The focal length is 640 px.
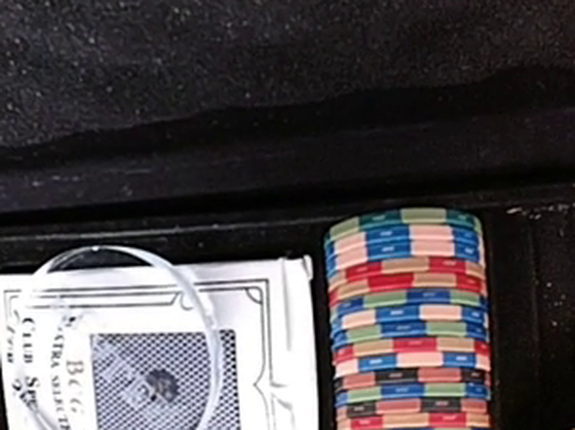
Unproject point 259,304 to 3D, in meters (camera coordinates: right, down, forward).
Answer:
(-0.007, 0.023, 0.161)

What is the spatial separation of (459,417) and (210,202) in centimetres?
7.9

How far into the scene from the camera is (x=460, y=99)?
144 mm

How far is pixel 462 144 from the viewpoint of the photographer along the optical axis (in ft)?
0.473

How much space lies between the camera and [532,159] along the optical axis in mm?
143

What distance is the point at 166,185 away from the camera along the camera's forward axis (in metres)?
0.156

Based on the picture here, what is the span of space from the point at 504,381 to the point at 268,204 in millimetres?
83

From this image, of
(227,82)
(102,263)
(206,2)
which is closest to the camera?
(206,2)

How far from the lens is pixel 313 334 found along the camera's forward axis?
164mm

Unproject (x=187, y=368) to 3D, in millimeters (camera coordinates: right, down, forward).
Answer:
(-25, 40, 161)

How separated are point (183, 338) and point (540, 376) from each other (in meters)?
0.101

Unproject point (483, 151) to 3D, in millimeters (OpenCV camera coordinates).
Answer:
(46, -14, 144)

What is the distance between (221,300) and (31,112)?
0.069m

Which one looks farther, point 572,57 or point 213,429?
point 213,429

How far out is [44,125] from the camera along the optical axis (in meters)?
0.157

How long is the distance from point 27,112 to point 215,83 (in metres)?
0.050

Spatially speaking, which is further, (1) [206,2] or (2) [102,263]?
(2) [102,263]

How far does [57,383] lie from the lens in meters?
0.167

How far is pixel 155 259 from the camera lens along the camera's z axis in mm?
164

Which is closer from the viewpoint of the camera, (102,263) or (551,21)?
(551,21)

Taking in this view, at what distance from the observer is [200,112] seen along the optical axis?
0.154 meters

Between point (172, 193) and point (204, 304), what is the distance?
0.030 m

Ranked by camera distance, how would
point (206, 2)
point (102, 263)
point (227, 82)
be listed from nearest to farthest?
point (206, 2) < point (227, 82) < point (102, 263)
